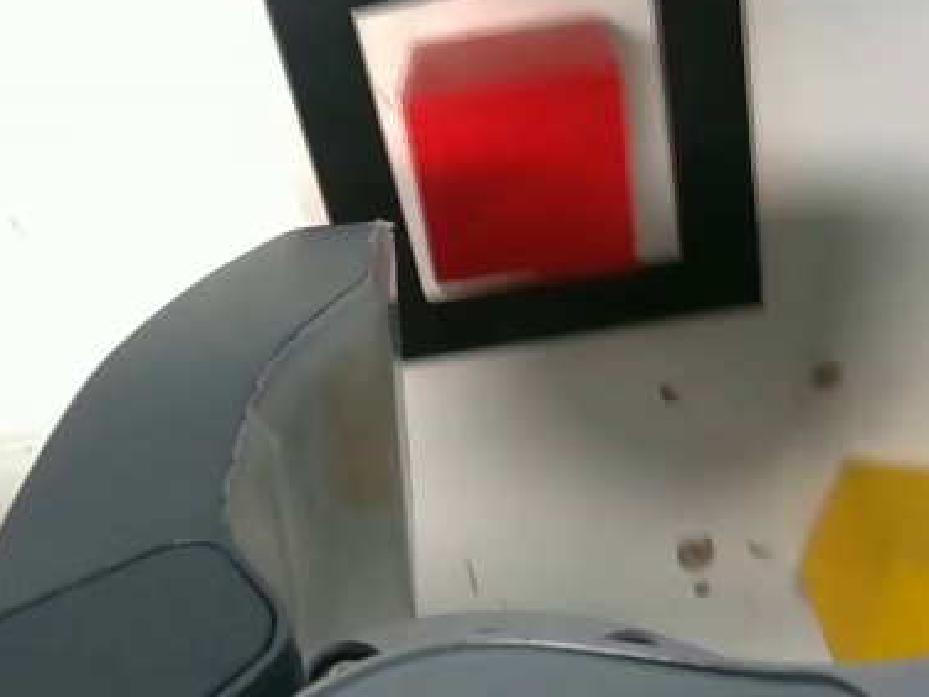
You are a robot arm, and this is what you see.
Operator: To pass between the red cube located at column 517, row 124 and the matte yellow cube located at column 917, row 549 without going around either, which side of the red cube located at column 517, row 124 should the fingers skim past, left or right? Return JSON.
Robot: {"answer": "right"}
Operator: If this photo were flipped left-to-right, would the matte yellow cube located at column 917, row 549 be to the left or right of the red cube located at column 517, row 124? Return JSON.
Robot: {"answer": "left"}
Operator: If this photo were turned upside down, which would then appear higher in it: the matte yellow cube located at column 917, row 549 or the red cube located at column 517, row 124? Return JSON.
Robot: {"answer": "the matte yellow cube"}
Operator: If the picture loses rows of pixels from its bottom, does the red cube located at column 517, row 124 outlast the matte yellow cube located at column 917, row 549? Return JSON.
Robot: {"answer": "yes"}
